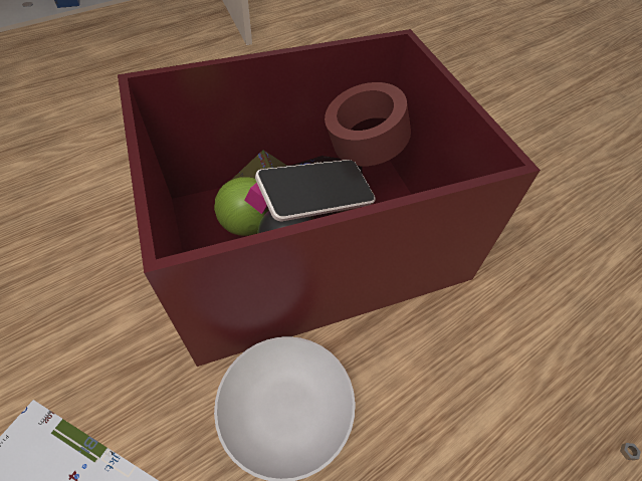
1. What's the camera depth reading for the phone at (313,189)?
approximately 493 millimeters
2. Need to know the nearer one: the nut at (632,449) or point (301,100).
the nut at (632,449)
3. Guess how far the bowl at (284,409) is from the lens.
approximately 500 millimeters
4. Camera-to-point (459,245) range?
approximately 518 millimeters
5. What's the distance to point (454,200) from the camera position?
approximately 432 millimeters
6. How far from the bowl at (284,409) is the phone at (313,189)?
approximately 260 millimeters
7. At what distance from the camera does point (294,35) appear?
approximately 1010 millimeters
8. Find the distance between point (122,144) and the camera.
approximately 766 millimeters
